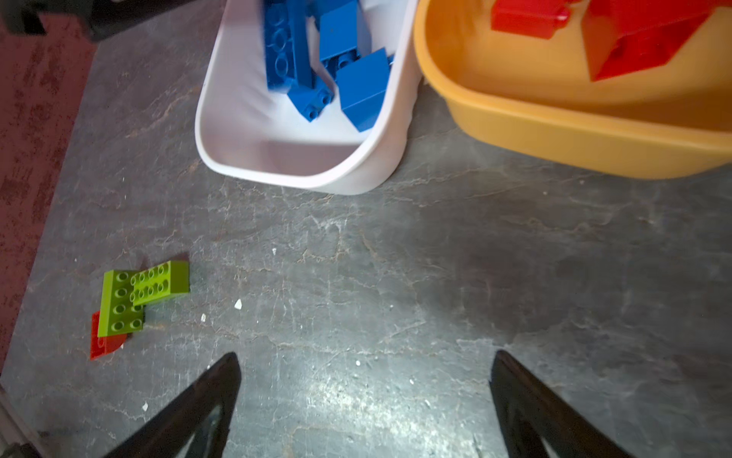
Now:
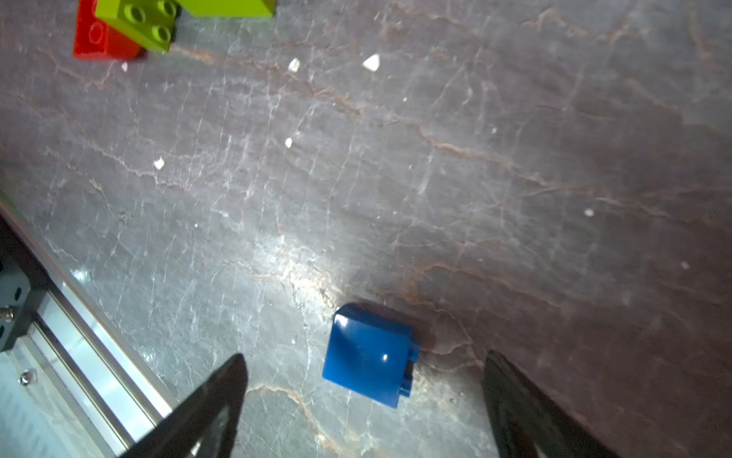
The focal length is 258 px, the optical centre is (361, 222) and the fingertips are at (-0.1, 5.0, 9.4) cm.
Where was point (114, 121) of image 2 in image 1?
[119, 385]
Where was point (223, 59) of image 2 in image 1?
[169, 325]
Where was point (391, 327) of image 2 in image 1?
out of view
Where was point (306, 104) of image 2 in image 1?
[213, 340]
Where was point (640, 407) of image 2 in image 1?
out of view
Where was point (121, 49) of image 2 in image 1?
[116, 341]
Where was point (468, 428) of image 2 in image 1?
out of view
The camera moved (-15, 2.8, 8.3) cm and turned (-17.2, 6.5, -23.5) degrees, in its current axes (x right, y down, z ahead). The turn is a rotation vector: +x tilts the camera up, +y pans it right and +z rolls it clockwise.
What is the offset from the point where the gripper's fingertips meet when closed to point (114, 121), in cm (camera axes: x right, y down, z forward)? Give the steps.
Match in image 1: (119, 385)
Lens distortion: small, but non-square pixels can throw off triangulation
Depth by eye ≈ 19.3 cm
Right of the camera ≈ -18.6 cm
Down from the camera ≈ -7.1 cm
Offset = (right, down, depth) - fingertips = (-18.6, -7.1, 19.3) - (-0.1, 5.0, 9.4) = (-18.5, -12.1, 9.9) cm
Between the fingers? no
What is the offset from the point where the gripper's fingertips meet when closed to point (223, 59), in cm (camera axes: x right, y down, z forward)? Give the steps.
Match in image 1: (169, 325)
Lens distortion: small
With the camera's turn undone = (169, 325) rotated by (17.2, -6.5, 23.5) degrees = (114, 155)
Parallax in x = 114 - 223 = -109 px
Pixels from centre = 114 - 361 = -247 px
Depth = (focal length · move right - pixels from centre · move ahead) / parallax = (258 · (-15) - (-247) · 8.3) / (-109) = (-3870 - (-2050.1)) / (-109) = -1819.9 / (-109) = 16.7 cm
Right of the camera ≈ -8.9 cm
Down from the camera ≈ -9.9 cm
Offset = (right, down, depth) - fingertips = (-8.9, -9.9, 16.7) - (-0.1, 5.0, 9.4) = (-8.8, -14.9, 7.3) cm
Between the fingers? no
